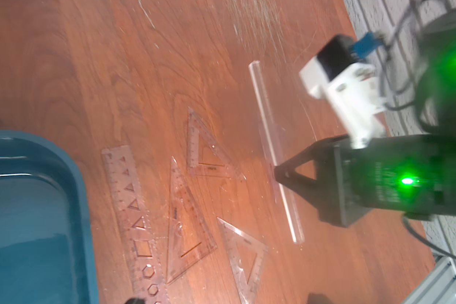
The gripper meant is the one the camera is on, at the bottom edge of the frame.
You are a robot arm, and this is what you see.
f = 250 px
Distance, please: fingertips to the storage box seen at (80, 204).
Approx. 6.2 inches.
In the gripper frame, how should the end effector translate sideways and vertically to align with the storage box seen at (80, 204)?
Left: 4.7 inches and down: 1.2 inches.
